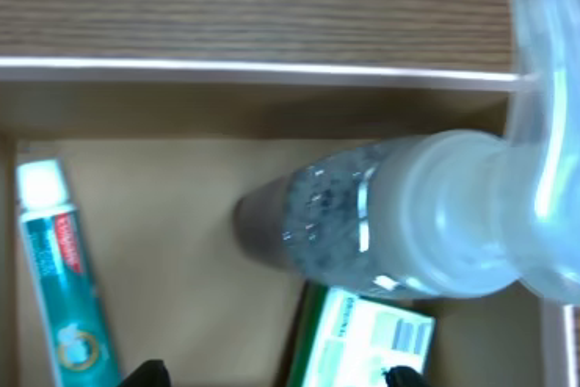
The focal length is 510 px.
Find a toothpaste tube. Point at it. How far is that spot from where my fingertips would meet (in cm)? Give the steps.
Where the fingertips would meet: pixel (277, 385), depth ≈ 9.5 cm
Toothpaste tube: pixel (83, 362), depth ≈ 20.2 cm
Forward = object depth − fingertip depth = 20.2 − 9.5 = 10.7 cm
Right of the fingertips ≈ -7.8 cm
Down from the fingertips ≈ 2.9 cm
Total distance = √(forward² + right² + down²) = √(10.7² + (-7.8)² + 2.9²) = 13.6 cm
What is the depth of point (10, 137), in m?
0.211
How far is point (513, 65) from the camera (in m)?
0.273
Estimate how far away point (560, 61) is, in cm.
8.2
